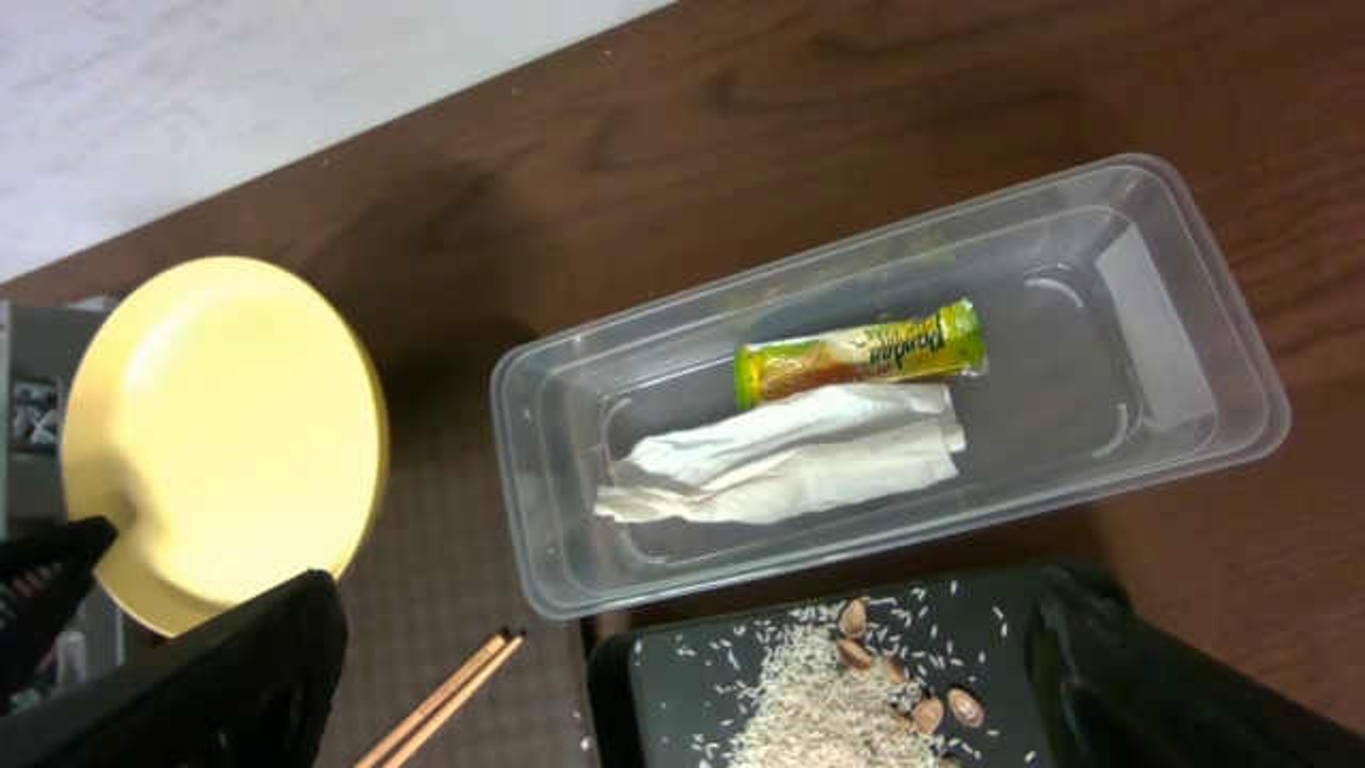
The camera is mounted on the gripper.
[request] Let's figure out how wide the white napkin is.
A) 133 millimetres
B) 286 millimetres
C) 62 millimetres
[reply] C)
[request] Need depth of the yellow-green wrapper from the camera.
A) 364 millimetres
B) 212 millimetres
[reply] A)
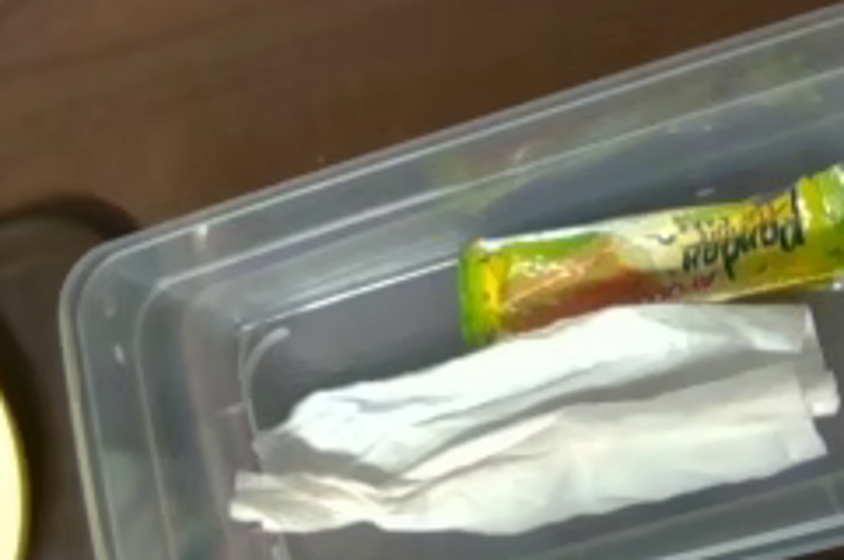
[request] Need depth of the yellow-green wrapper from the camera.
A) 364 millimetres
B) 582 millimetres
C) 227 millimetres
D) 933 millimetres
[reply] A)
